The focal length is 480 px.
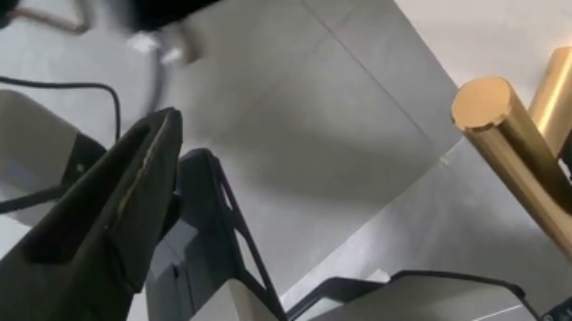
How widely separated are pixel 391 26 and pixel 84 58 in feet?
1.341

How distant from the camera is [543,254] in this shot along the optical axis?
2.314 feet

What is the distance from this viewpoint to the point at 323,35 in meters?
0.644

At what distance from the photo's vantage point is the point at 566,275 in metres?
0.678

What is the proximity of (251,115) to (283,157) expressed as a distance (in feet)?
0.361

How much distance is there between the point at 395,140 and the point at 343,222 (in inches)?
9.11

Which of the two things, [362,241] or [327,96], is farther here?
[362,241]

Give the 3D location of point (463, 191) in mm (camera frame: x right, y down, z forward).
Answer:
(327, 56, 849)

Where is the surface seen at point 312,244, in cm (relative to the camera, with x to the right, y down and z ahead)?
(6.0, 17.4, 99.9)

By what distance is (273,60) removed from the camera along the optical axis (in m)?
0.662

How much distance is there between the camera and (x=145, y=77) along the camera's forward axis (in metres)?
0.670

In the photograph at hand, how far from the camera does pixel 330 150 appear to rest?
80.8 cm

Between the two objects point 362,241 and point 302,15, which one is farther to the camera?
point 362,241

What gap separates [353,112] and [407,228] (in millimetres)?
292

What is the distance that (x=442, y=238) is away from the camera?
860 millimetres

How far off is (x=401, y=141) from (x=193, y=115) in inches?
13.83

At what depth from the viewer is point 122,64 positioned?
0.644 metres

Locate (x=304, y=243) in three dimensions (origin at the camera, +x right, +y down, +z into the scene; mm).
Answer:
(42, 170, 994)

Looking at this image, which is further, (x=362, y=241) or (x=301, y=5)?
(x=362, y=241)

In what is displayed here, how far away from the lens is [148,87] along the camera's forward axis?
26.72 inches

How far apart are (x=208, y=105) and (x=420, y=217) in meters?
0.452
